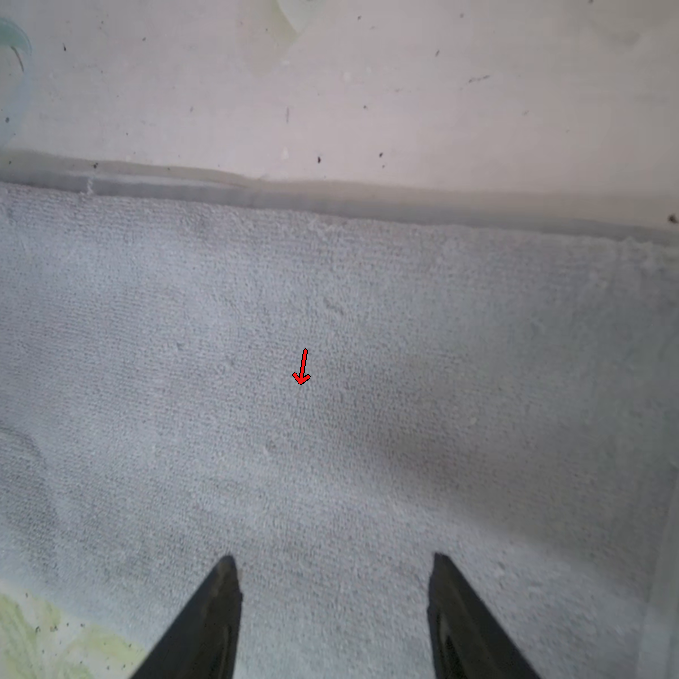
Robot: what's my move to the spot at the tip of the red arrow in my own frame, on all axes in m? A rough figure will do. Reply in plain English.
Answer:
Go 0.01 meters to the left, 0.02 meters up and 0.06 meters forward.
